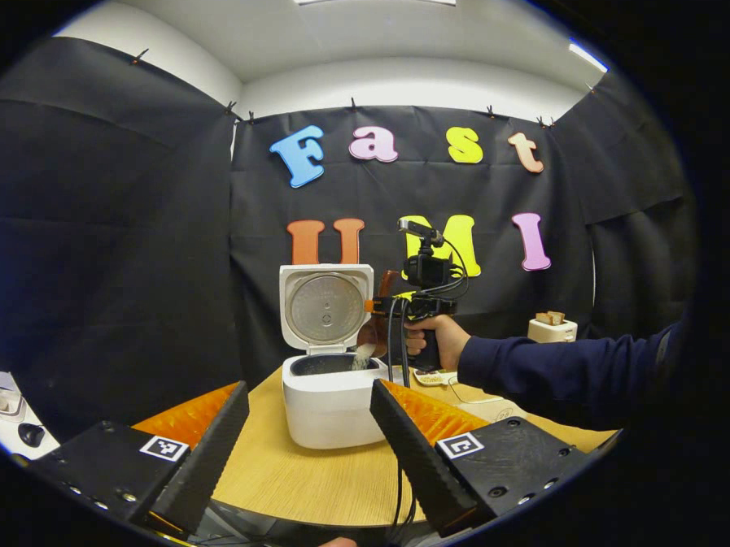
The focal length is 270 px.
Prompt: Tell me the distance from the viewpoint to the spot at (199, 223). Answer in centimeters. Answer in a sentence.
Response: Seen from the camera, the spot at (199, 223) lies at a depth of 81.7 cm.

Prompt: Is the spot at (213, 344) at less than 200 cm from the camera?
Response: yep

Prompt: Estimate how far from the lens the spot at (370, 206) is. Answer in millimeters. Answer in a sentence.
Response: In camera coordinates, the spot at (370, 206) has a depth of 1059 mm.

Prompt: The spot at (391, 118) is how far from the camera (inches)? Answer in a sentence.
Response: The distance from the camera to the spot at (391, 118) is 42.4 in.

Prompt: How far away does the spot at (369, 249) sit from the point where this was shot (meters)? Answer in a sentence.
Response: The spot at (369, 249) is at a depth of 1.046 m.

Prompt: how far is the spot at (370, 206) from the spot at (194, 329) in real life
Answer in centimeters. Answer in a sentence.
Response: The spot at (194, 329) and the spot at (370, 206) are 89.0 cm apart.

